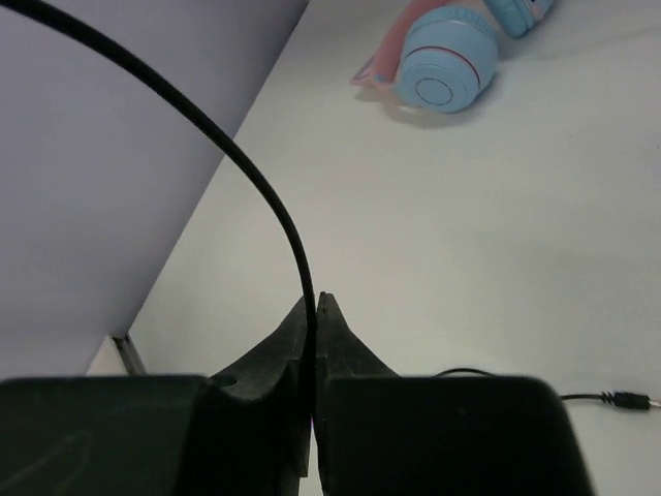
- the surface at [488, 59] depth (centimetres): 31.9
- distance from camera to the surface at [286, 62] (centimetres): 68.9
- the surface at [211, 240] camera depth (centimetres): 61.4
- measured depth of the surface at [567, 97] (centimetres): 30.3
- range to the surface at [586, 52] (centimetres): 30.7
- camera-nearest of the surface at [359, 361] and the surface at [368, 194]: surface at [359, 361]
